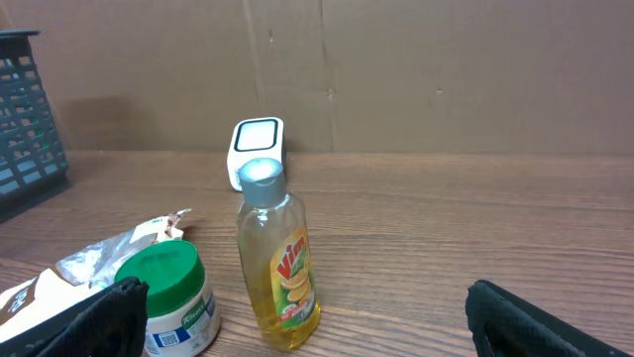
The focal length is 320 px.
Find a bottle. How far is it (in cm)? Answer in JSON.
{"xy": [273, 248], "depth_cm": 22.7}
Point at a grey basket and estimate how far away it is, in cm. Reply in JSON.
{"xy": [34, 165], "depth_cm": 55.6}
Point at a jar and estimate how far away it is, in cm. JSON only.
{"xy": [165, 266], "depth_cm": 26.0}
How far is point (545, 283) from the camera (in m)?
0.30
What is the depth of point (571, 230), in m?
0.36
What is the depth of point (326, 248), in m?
0.39
